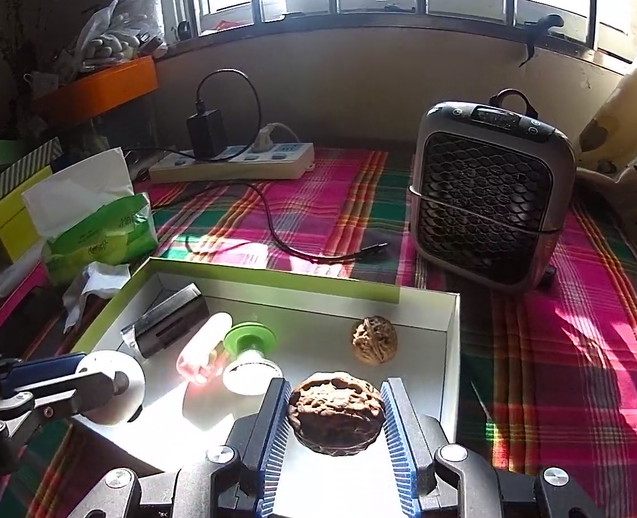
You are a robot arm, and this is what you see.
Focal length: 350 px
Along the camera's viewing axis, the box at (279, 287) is 0.24 m out.
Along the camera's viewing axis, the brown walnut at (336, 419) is 0.10 m out.
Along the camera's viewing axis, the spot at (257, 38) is 0.52 m out.
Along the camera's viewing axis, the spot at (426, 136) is 0.23 m out.
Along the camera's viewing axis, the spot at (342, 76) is 0.51 m out.
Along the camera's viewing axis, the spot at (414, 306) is 0.21 m out.
